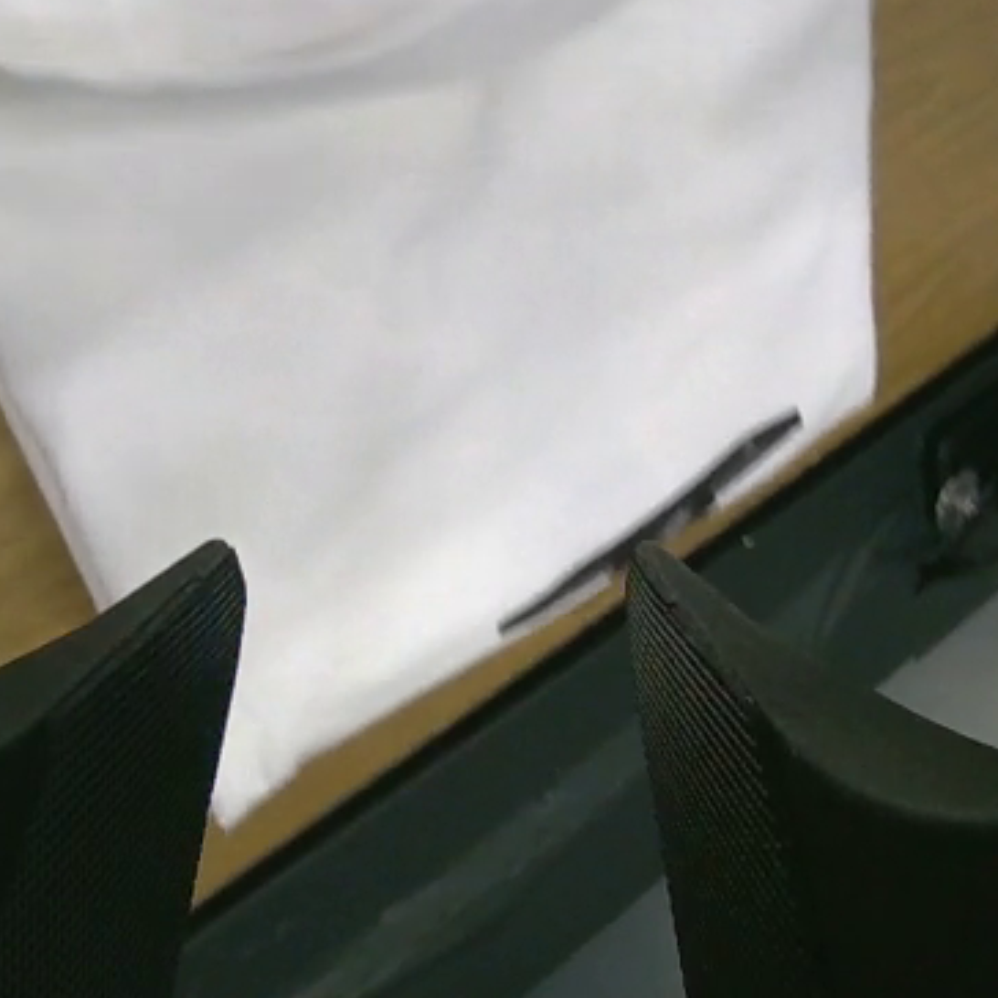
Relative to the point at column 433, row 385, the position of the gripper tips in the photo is lower.
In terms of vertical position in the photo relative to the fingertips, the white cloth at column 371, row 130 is further up.
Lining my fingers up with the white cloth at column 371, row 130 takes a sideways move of 0.015 metres left.
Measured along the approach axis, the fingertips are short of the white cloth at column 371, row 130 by 0.115 metres.
